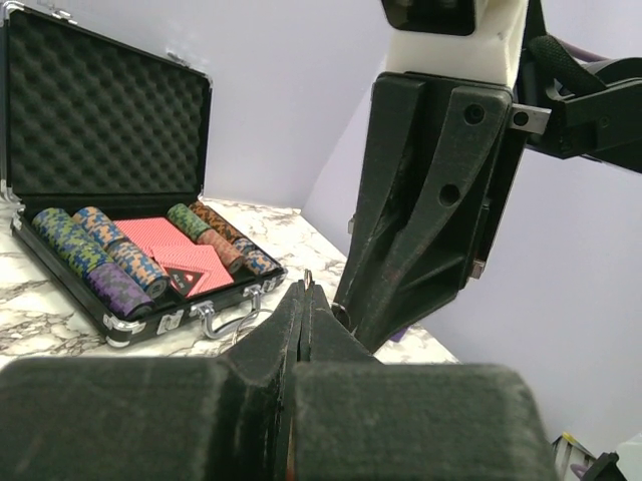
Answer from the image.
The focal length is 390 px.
Judging by eye, point (237, 71) is 68.8 cm from the camera.
As for point (498, 155) and point (15, 191), the farther away is point (15, 191).
The z-distance from the camera to point (54, 137) is 46.9 cm.
From the camera's viewpoint, the farther of point (128, 27) and point (370, 311) is point (128, 27).
The range from the camera to point (526, 348) is 72.6 cm.
